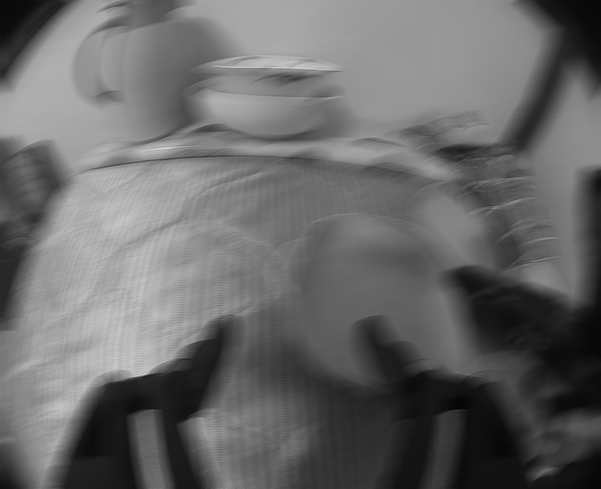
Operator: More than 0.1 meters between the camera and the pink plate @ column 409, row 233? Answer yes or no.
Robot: yes
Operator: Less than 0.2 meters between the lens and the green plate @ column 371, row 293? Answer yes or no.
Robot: yes
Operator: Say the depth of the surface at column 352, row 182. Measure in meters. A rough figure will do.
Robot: approximately 0.26 meters
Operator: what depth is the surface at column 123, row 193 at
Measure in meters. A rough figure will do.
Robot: approximately 0.20 meters
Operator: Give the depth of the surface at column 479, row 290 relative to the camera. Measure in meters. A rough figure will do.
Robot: approximately 0.13 meters
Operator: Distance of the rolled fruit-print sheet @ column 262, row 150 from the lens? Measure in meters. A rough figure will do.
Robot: approximately 0.25 meters
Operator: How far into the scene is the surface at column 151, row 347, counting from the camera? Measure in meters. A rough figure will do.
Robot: approximately 0.14 meters
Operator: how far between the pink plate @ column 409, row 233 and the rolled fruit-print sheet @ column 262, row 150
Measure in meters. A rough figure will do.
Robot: approximately 0.18 meters
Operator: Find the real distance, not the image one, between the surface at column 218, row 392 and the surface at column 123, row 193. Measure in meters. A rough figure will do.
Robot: approximately 0.23 meters
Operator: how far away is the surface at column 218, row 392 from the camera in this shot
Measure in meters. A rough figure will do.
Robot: approximately 0.13 meters
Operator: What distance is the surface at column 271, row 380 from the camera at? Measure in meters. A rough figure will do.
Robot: approximately 0.14 meters
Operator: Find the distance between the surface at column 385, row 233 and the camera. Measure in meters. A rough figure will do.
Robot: approximately 0.19 meters
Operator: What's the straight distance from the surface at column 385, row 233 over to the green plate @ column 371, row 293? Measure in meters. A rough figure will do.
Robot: approximately 0.06 meters
